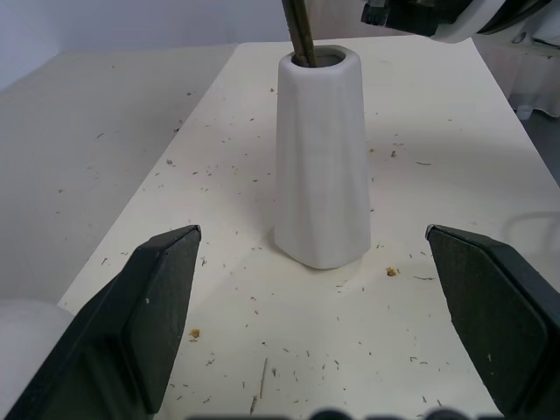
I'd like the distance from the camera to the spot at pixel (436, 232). 10.0 centimetres
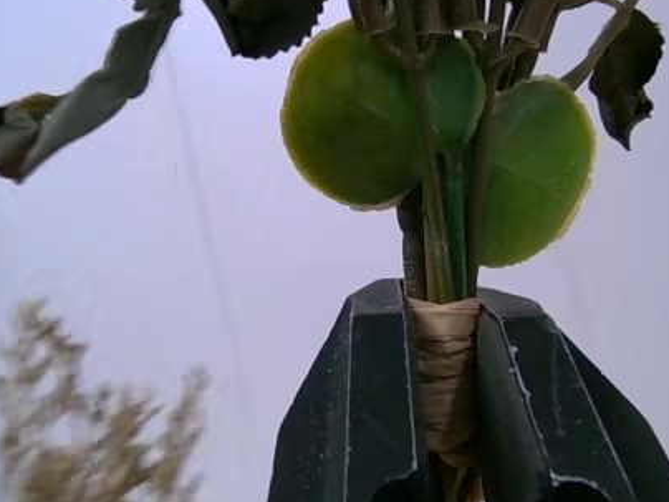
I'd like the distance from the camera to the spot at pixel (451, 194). 9.2 centimetres
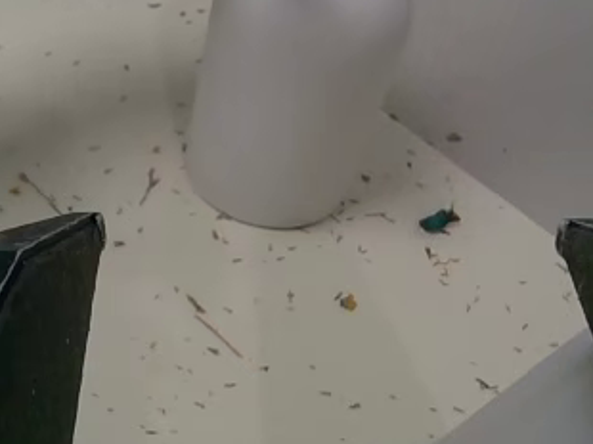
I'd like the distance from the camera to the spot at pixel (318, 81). 27.4 centimetres
